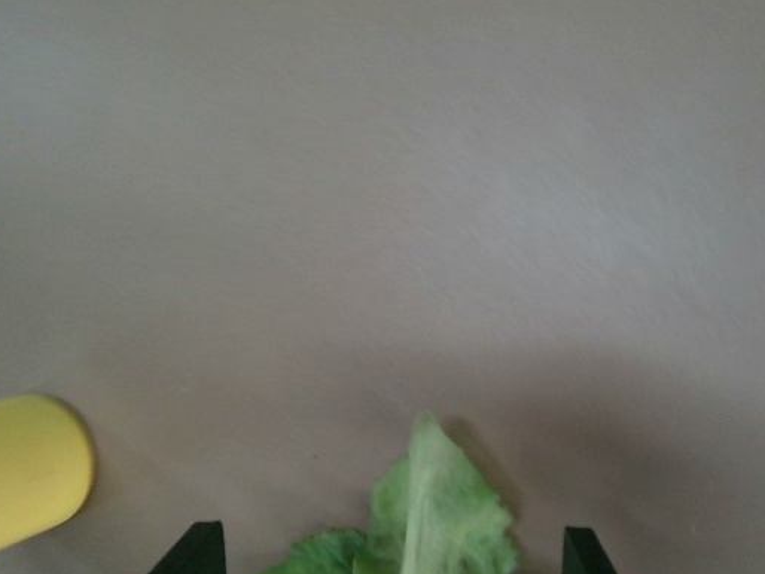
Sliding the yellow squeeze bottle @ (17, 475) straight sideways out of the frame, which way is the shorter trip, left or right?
Left.

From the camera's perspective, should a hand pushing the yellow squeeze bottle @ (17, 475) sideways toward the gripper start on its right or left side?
Left.

